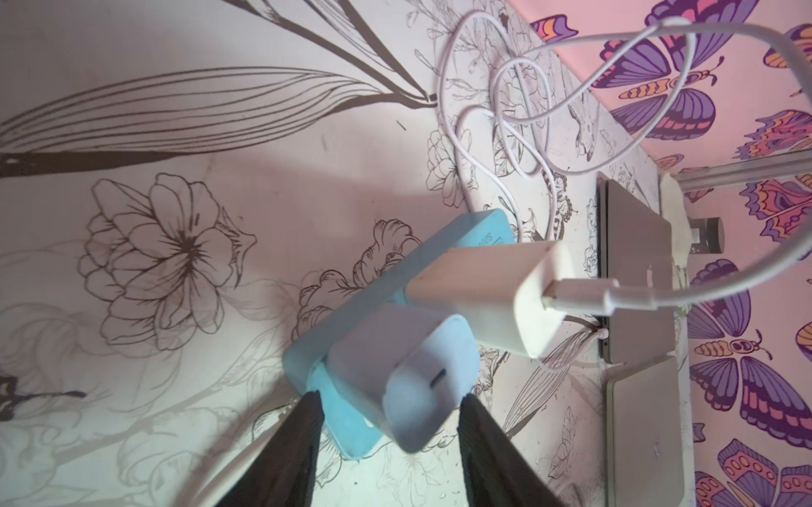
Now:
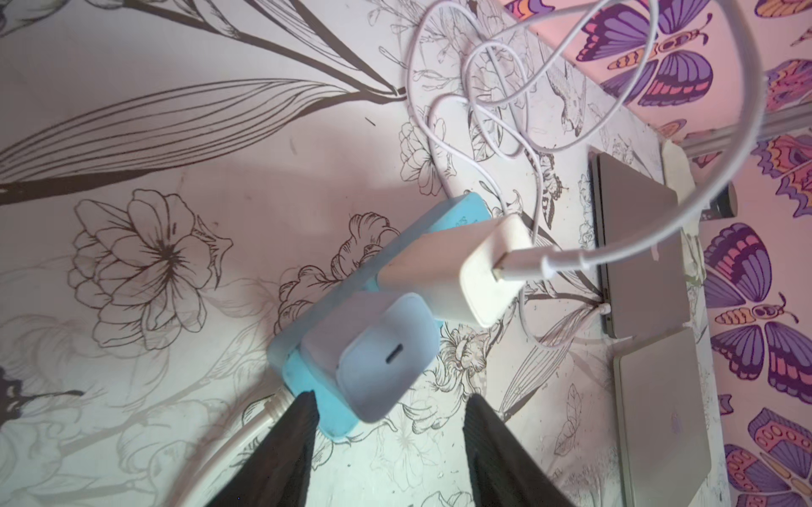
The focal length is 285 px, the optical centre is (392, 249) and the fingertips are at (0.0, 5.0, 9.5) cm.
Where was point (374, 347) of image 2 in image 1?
[419, 371]
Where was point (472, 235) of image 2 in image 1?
[517, 258]
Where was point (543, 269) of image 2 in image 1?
[605, 304]
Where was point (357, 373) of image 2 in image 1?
[403, 399]
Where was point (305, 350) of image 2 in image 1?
[331, 364]
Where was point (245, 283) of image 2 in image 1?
[266, 284]
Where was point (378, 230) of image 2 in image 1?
[401, 238]
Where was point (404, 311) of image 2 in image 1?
[450, 334]
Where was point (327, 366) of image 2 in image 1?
[367, 387]
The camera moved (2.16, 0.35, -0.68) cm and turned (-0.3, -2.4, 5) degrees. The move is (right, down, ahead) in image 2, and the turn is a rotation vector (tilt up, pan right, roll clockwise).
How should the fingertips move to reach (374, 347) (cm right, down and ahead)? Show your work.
In image 1: (419, 371)
Lens distortion: small
With the camera's turn undone = (419, 371) rotated by (0.3, 2.4, -5) degrees = (442, 367)
Parallax in x = 442 - 374 = 68 px
Pixels from centre = 442 - 392 = 50 px
Depth = (focal length * move right - pixels from centre * move ahead) / parallax = (285 * 2.16 - 50 * (-0.68)) / 68 = (615.6 - (-34)) / 68 = 649.6 / 68 = 9.6 cm
Right of the camera: about -0.6 cm
Down from the camera: about 3.1 cm
From the fingertips = (right, down, depth) - fingertips = (-0.6, 3.1, 9.6) - (0.0, 5.0, 9.5) = (-0.6, -1.9, 0.1) cm
Between the fingers? maybe
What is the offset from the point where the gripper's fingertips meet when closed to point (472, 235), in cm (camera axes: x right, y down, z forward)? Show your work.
In image 1: (517, 258)
Lens distortion: small
With the camera's turn undone = (517, 258) rotated by (0.3, 2.4, -5) degrees = (532, 245)
Parallax in x = 532 - 472 = 60 px
Pixels from centre = 532 - 392 = 140 px
Depth = (focal length * move right - pixels from centre * move ahead) / parallax = (285 * 2.16 - 140 * (-0.68)) / 60 = (615.6 - (-95.2)) / 60 = 710.8 / 60 = 11.8 cm
Right of the camera = (x - centre x) * depth / focal length = (472 - 392) * 11.8 / 285 = 3.3 cm
Down from the camera = (y - centre y) * depth / focal length = (235 - 249) * 11.8 / 285 = -0.6 cm
From the fingertips = (right, down, depth) - fingertips = (3.3, -0.6, 11.8) - (0.0, 5.0, 9.5) = (3.3, -5.6, 2.3) cm
Between the fingers? no
